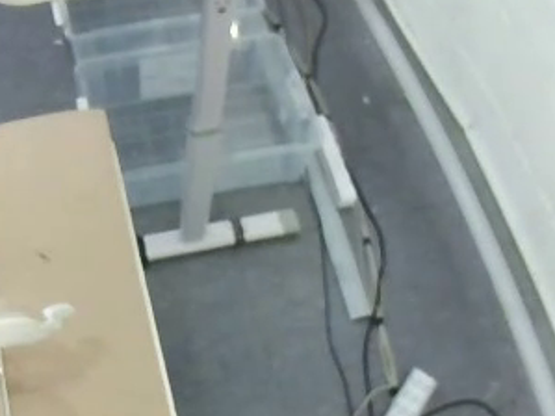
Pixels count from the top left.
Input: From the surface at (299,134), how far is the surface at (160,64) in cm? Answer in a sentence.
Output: From the surface at (299,134) to the surface at (160,64) it is 39 centimeters.
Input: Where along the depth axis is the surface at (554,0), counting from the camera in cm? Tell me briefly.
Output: The depth at the surface at (554,0) is 126 centimeters.
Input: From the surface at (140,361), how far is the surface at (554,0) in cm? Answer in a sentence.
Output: The direct distance between the surface at (140,361) and the surface at (554,0) works out to 114 centimeters.
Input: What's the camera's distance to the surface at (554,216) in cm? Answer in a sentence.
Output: The camera is separated from the surface at (554,216) by 140 centimeters.
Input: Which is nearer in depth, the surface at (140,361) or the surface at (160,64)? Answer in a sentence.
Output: For the surface at (140,361) versus the surface at (160,64), closer to the camera is the surface at (140,361).
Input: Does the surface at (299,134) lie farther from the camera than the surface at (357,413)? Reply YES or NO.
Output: YES
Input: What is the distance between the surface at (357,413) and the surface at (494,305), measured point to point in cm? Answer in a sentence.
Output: The straight-line distance between the surface at (357,413) and the surface at (494,305) is 48 centimeters.
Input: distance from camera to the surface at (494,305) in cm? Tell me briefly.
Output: The surface at (494,305) sits 162 centimeters from the camera.
